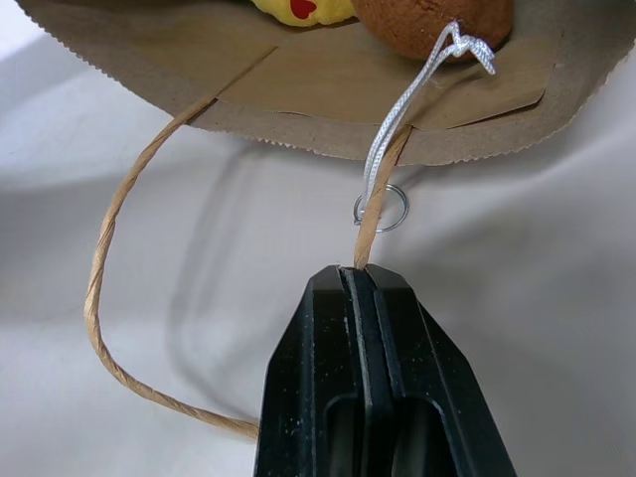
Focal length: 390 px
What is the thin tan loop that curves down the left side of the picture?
A twisted paper bag handle
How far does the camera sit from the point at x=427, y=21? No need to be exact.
Approximately 0.12 metres.
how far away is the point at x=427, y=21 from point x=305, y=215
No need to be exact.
Looks like 0.07 metres.
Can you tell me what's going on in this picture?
A black gripper is holding the twisted handle of a brown paper bag that has a yellow item and a brown item in it, over a white surface.
